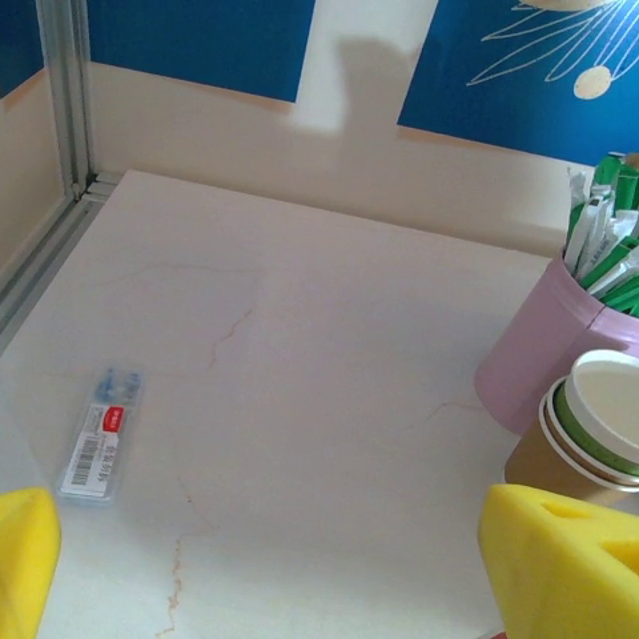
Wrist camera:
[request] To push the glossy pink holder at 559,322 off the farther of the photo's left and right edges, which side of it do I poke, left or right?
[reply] right
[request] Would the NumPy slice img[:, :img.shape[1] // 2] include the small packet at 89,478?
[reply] yes
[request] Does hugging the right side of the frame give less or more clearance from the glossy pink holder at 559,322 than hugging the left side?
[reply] less
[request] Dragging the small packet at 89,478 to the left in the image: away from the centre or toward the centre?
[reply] away from the centre
